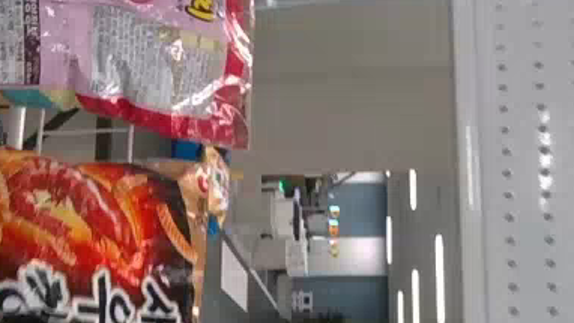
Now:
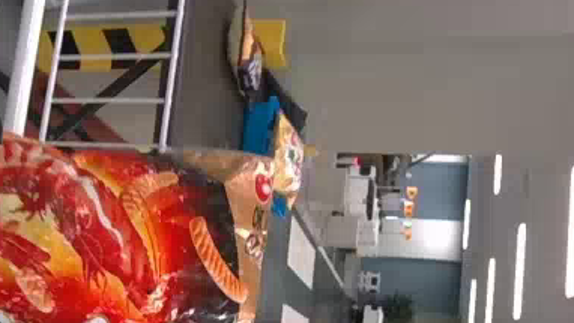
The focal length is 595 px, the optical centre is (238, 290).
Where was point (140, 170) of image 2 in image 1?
[121, 174]
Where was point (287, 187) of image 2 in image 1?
[217, 206]
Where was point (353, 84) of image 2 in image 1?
[270, 114]
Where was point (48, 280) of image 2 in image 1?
[71, 244]
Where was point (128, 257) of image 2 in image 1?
[119, 229]
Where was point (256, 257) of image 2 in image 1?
[202, 233]
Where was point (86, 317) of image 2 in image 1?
[96, 268]
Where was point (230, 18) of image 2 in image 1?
hidden
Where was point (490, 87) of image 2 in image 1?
[390, 112]
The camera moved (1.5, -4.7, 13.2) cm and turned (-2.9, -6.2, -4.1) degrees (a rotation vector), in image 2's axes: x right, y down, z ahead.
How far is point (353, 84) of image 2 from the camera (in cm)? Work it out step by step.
In image 1: (270, 114)
Lens distortion: small
Corrected for the turn = (270, 114) rotated by (2.9, 6.2, 4.1) degrees = (350, 83)
Disparity in x = 350 - 353 = -3 px, too small to triangulate
Estimated depth ≈ 175.7 cm
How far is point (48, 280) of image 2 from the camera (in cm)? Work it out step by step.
In image 1: (71, 244)
Lens distortion: small
Corrected for the turn = (71, 244) rotated by (2.9, 6.2, 4.1) degrees = (143, 206)
Disparity in x = 143 - 48 = 95 px
Pixels from centre = 143 - 238 = -95 px
Depth = (focal length * move right - pixels from centre * move ahead) / disparity = (595 * 1.5 - (-95) * 13.2) / 95 = (892.5 - (-1254)) / 95 = 2146.5 / 95 = 22.6 cm
